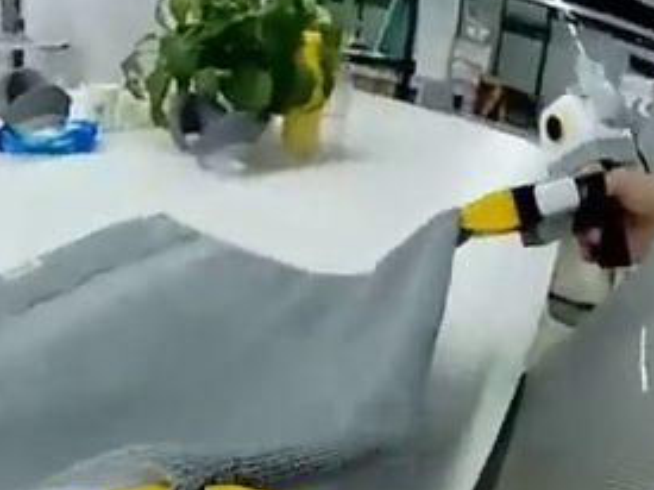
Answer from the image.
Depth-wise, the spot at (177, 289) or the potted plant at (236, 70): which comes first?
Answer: The spot at (177, 289)
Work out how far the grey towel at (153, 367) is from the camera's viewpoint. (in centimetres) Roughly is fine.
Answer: Approximately 29cm
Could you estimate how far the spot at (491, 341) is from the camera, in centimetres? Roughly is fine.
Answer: Approximately 43cm
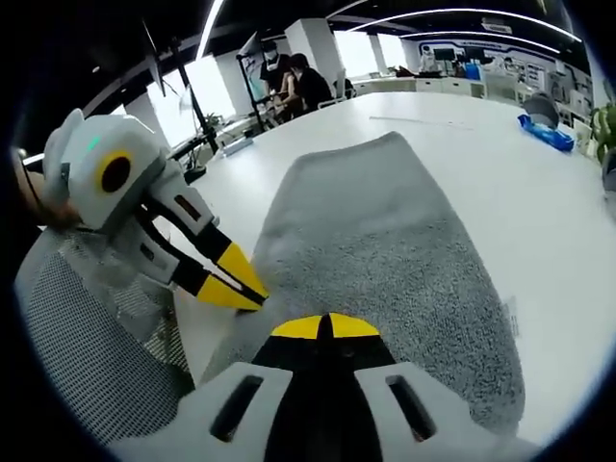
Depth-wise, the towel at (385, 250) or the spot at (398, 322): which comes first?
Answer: The spot at (398, 322)
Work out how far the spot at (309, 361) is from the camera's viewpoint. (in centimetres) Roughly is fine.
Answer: Approximately 6cm
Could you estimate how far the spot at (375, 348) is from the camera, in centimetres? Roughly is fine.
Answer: Approximately 7cm
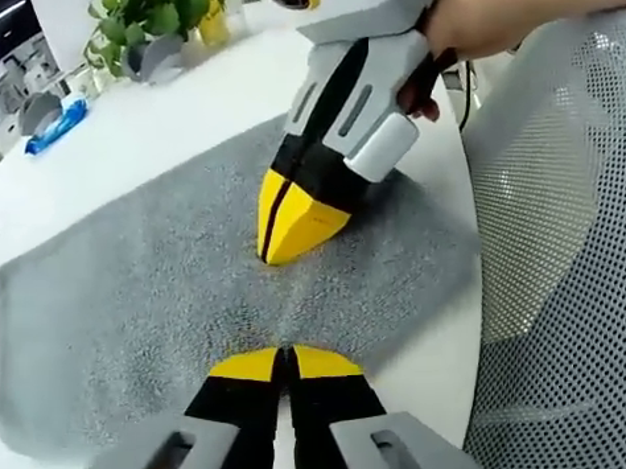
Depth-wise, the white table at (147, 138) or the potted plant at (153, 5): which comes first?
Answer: The white table
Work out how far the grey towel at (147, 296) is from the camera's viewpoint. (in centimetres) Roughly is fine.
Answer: Approximately 13cm
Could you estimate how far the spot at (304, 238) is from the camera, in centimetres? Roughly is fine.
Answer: Approximately 14cm
